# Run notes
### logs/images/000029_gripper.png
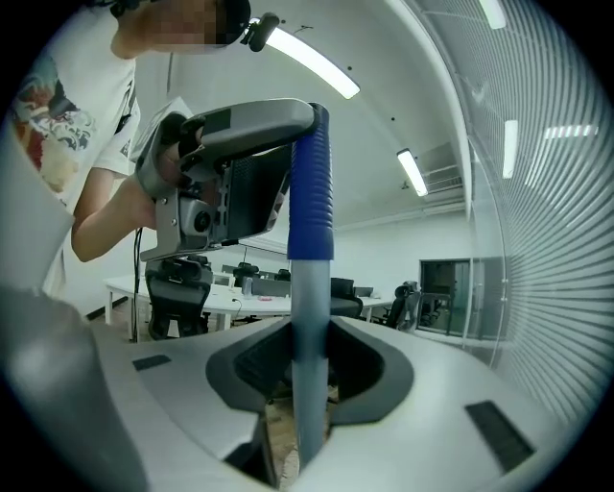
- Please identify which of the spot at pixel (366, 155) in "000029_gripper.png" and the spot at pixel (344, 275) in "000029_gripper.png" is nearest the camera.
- The spot at pixel (366, 155) in "000029_gripper.png".
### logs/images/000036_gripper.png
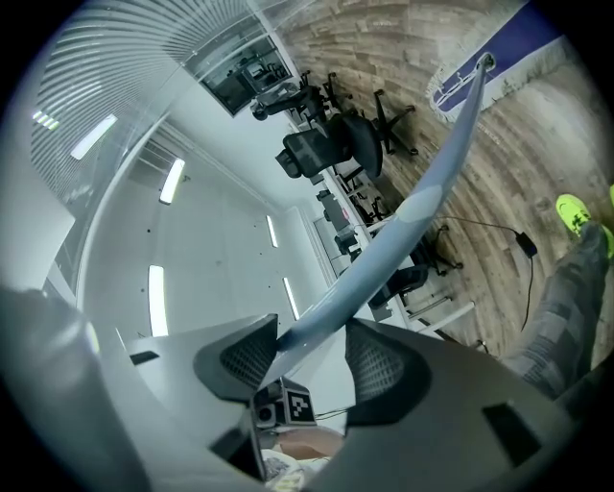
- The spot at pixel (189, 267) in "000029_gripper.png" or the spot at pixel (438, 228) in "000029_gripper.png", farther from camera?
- The spot at pixel (438, 228) in "000029_gripper.png".
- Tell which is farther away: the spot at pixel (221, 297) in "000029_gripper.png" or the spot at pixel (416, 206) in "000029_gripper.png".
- The spot at pixel (416, 206) in "000029_gripper.png".
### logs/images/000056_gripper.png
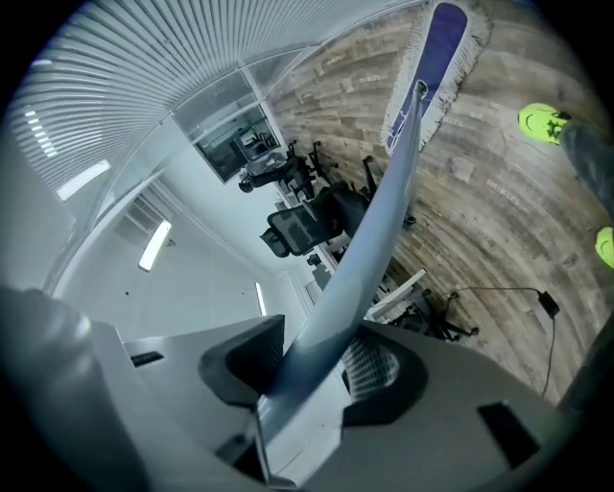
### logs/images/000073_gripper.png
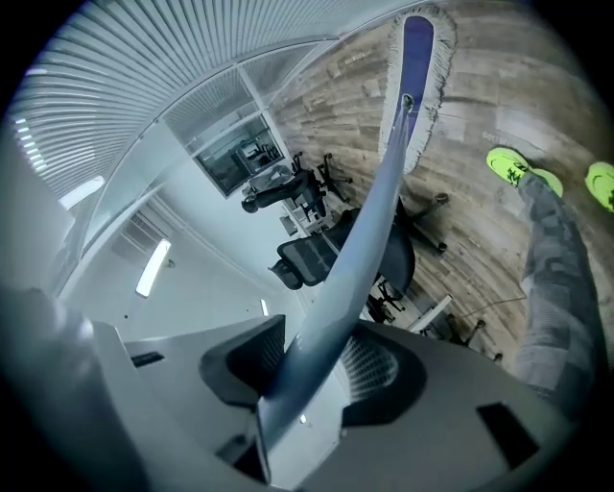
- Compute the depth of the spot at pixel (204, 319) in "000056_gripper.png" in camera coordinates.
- Around 2.61 m.
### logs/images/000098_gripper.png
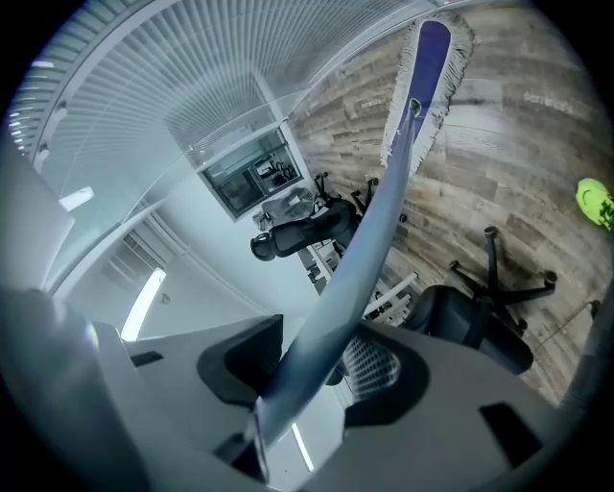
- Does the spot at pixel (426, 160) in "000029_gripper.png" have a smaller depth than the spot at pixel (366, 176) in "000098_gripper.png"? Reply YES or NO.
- NO.
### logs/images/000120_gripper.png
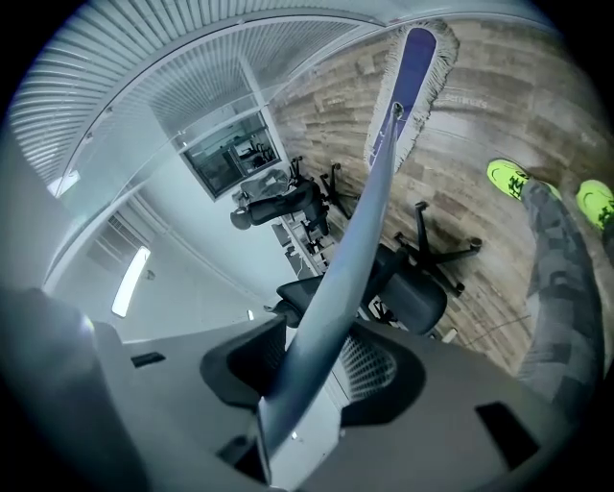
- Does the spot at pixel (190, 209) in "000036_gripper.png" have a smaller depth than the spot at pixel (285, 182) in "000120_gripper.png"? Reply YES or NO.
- NO.
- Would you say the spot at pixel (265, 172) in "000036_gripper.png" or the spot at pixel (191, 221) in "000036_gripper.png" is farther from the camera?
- The spot at pixel (265, 172) in "000036_gripper.png".
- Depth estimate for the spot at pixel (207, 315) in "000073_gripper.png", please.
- Around 2.77 m.
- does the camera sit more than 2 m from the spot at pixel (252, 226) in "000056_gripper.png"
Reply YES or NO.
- YES.
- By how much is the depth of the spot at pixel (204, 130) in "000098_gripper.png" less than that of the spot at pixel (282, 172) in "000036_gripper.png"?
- 2.85 m.
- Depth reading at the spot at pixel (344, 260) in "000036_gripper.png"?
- Around 5.85 m.
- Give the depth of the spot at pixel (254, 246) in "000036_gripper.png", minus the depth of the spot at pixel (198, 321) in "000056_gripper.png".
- 1.93 m.
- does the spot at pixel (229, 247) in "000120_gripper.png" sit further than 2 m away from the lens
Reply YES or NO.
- YES.
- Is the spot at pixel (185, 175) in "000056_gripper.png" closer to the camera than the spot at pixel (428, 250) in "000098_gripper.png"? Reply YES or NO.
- NO.
